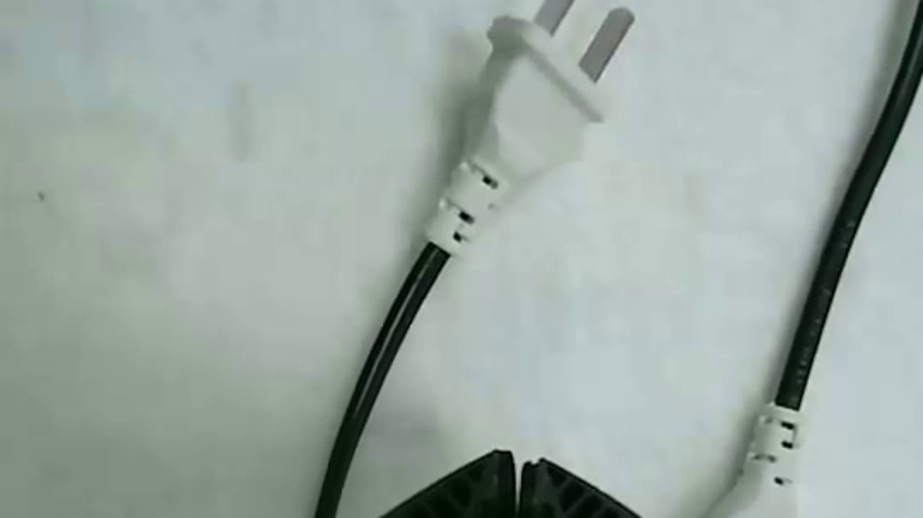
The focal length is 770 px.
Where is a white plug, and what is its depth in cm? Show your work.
Location: (537, 100)
Opposite edges: (473, 97), (584, 132)
Size in pixels = √((584 − 473)² + (132 − 97)²) = 116 px
Real size ≈ 2.1 cm
Distance = focal length × real size ÷ size in pixels = 770 × 2.1 ÷ 116 = 13.9 cm
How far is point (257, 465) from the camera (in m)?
0.14
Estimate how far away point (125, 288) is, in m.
0.14
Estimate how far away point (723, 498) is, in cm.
15.7
